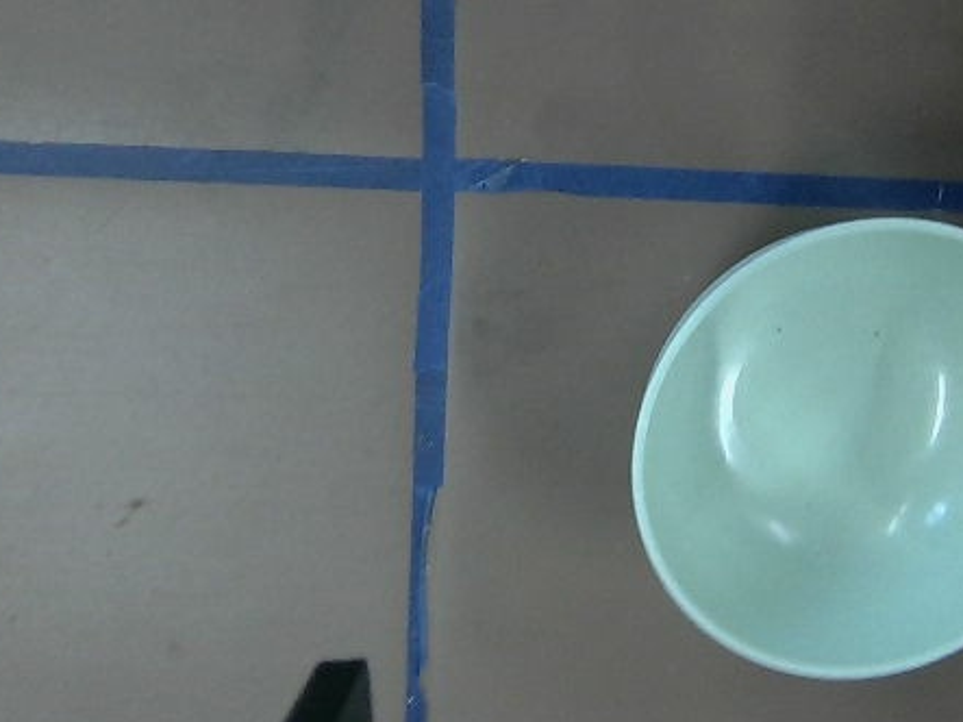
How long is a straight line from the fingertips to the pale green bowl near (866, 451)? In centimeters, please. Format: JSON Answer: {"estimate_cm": 19.6}
